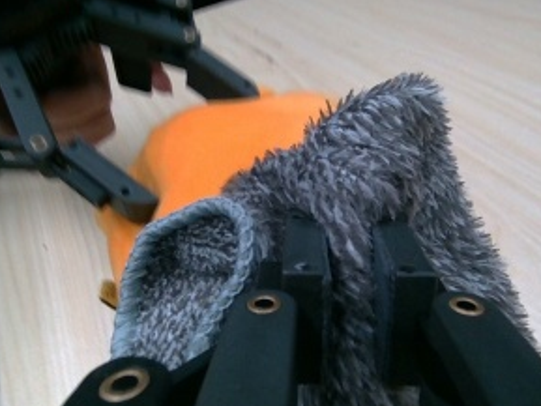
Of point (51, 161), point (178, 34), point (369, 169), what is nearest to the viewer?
point (369, 169)

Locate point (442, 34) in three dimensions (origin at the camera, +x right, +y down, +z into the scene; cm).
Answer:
(17.1, -16.7, 39.3)

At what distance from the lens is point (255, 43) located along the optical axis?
438 millimetres

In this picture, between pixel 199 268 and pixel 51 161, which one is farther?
pixel 51 161

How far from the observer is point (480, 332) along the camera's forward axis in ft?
0.193

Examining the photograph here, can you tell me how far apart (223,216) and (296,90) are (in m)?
0.275

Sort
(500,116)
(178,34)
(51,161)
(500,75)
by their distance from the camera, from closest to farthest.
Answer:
(51,161) < (178,34) < (500,116) < (500,75)

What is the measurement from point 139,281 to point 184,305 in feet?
0.044

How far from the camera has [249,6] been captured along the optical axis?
530 mm

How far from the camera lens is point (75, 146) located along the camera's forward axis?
0.155 metres

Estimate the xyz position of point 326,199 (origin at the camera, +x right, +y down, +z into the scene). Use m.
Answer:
(0.013, -0.001, 0.091)

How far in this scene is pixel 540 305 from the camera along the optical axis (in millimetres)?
178

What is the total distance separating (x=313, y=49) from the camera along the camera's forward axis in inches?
16.07

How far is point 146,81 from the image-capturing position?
0.212 m

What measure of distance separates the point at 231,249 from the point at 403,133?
0.164 feet

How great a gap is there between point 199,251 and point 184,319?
0.052 ft

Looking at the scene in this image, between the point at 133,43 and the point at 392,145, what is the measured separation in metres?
0.142

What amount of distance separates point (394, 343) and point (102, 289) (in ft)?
0.621

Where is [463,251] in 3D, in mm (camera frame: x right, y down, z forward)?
(51, 13, 103)

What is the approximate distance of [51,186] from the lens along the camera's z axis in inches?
11.99

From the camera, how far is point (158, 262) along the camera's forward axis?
4.04 inches

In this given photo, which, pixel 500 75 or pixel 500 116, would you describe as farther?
pixel 500 75
